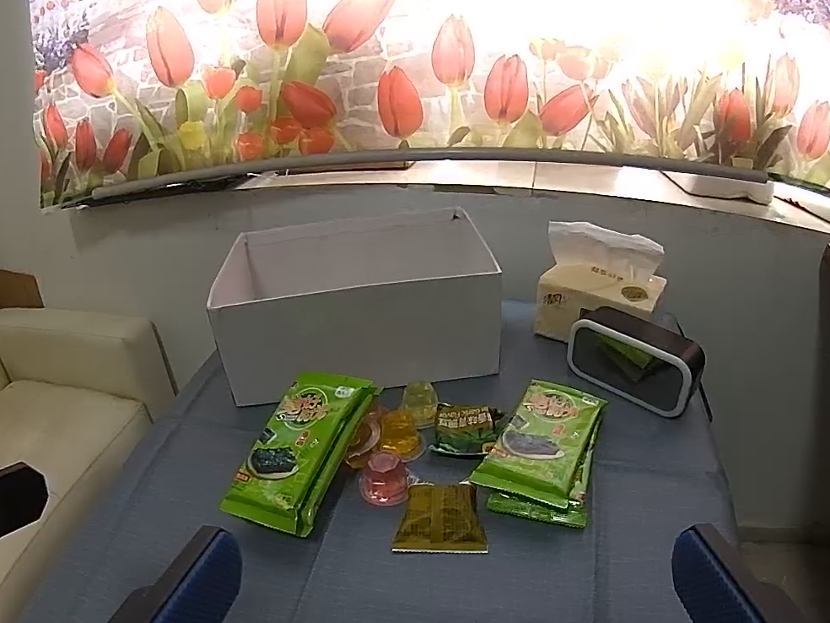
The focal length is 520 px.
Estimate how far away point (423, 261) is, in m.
0.676
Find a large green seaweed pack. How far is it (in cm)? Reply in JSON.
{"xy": [297, 451], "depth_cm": 40.2}
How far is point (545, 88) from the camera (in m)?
0.600
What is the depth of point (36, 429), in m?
0.863
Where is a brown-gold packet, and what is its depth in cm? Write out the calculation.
Position in the image: (444, 514)
Edge pixels: (402, 517), (478, 519)
Span in pixels = √((478 - 402)² + (519 - 517)²) = 76 px
Physical span ≈ 5.9 cm
Depth = focal length × physical span / span in pixels = 520 × 5.9 / 76 = 40.4 cm
